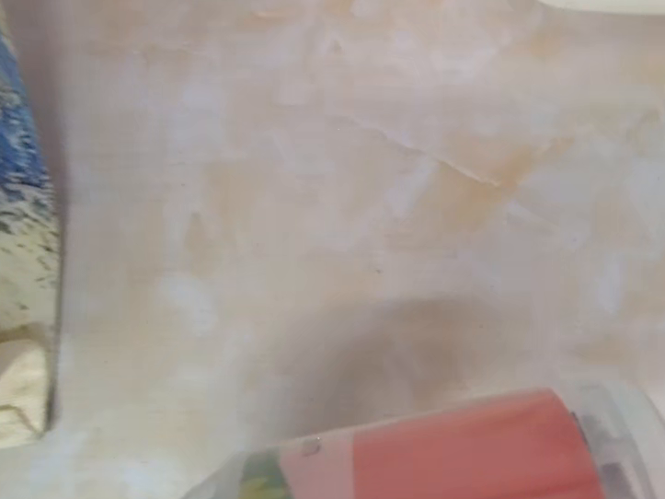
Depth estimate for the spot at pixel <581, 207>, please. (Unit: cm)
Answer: 22.9
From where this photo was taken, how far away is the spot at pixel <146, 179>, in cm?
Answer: 26.0
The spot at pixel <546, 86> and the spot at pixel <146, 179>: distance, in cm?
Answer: 15.9
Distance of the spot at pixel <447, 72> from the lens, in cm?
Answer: 25.4
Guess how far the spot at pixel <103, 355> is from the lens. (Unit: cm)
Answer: 24.4
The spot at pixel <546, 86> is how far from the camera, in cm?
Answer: 24.5
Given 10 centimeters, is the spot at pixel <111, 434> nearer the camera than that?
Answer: No
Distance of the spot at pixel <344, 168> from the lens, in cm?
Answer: 24.9
